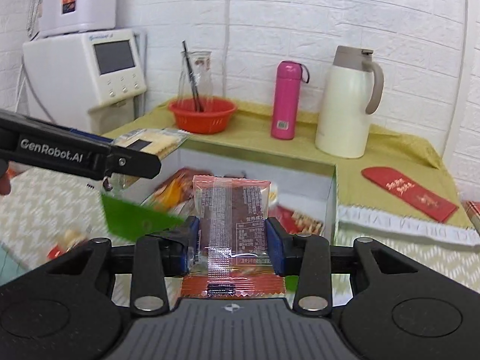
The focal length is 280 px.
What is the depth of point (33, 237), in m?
0.307
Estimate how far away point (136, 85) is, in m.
0.841
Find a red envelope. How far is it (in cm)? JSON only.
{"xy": [439, 208], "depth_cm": 41.4}
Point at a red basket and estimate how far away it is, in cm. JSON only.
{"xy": [209, 122], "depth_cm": 68.4}
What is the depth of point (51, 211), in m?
0.367
